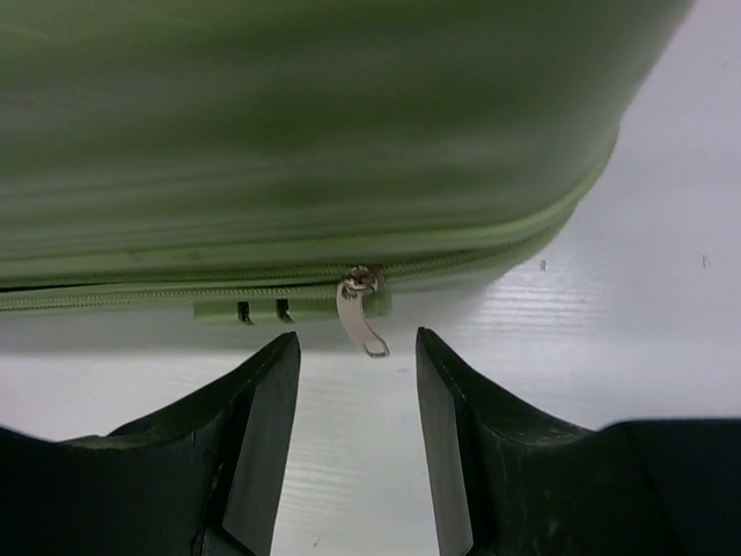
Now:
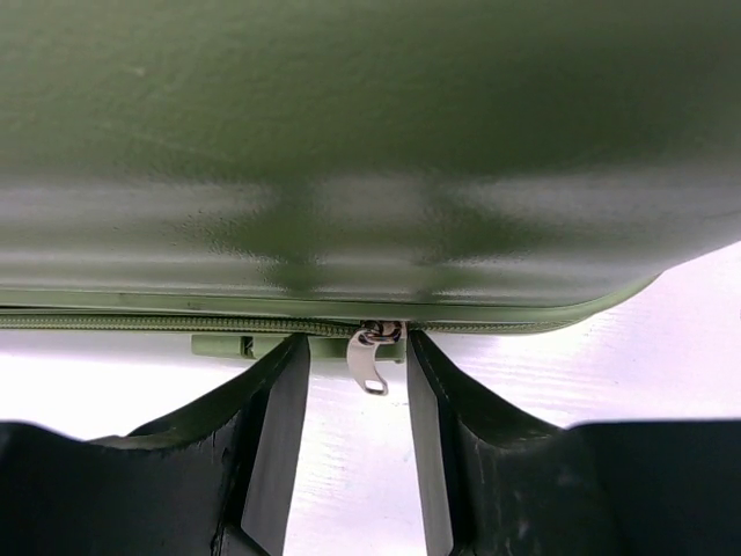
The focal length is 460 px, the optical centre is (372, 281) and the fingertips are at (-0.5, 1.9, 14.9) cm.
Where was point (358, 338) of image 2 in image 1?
[342, 292]
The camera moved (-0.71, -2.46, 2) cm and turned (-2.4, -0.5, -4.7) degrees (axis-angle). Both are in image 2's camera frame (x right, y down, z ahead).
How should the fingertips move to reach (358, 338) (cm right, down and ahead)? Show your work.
In image 1: (342, 292)
Lens distortion: small
Corrected for the turn = (342, 292) rotated by (2.4, 0.5, 4.7) degrees = (346, 270)
Parallax in y = 270 - 338 = -68 px
Pixels from centre = 270 - 281 = -11 px
Depth = (focal length * move down - pixels from centre * move ahead) / parallax = (460 * (-2.46) - (-11) * 2) / (-68) = (-1131.6 - (-22)) / (-68) = -1109.6 / (-68) = 16.3 cm
Right of the camera = (x - centre x) * depth / focal length = (358 - 372) * 16.3 / 460 = -0.5 cm
Down from the camera = (y - centre y) * depth / focal length = (338 - 281) * 16.3 / 460 = 2.0 cm
Offset = (right, down, depth) - fingertips = (-0.5, 2.0, 16.3) - (-0.5, 1.9, 14.9) = (0.0, 0.1, 1.4) cm
Between the fingers? maybe
